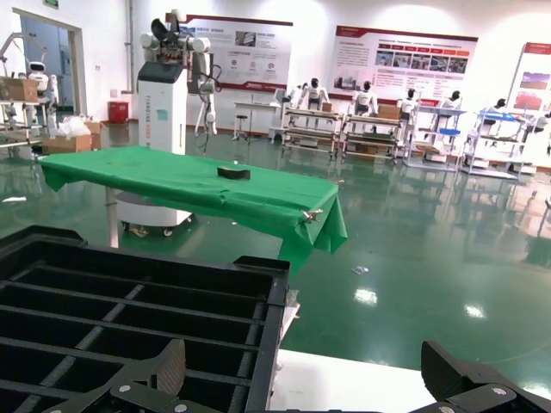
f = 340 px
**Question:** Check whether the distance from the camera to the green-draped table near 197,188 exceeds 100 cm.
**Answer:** No.

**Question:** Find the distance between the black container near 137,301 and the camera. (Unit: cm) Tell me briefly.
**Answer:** It's 40 cm away.

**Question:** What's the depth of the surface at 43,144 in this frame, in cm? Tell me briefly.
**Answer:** It's 436 cm away.

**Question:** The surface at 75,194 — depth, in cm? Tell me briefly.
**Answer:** I'd estimate 315 cm.

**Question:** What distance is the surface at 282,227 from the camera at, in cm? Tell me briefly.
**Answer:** The depth is 71 cm.

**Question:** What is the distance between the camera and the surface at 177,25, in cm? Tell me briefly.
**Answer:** 235 cm from the camera.

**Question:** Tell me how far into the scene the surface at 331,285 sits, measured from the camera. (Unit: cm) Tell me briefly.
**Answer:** Estimated at 211 cm.

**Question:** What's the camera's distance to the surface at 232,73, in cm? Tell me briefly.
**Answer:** Estimated at 642 cm.

